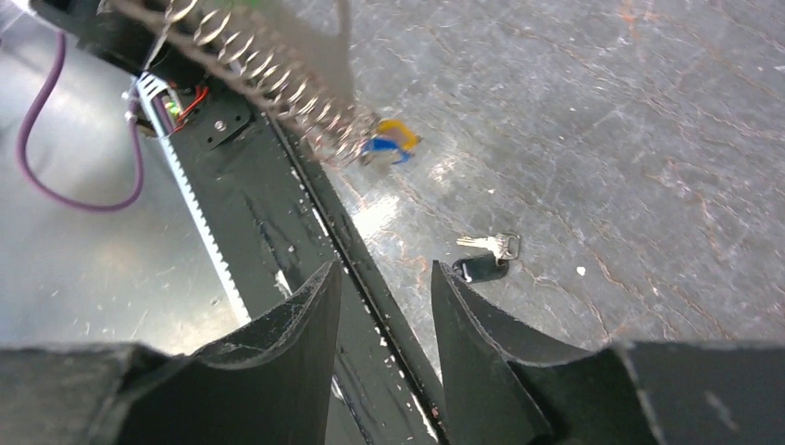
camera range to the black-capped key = 35cm
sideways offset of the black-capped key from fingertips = right 8cm
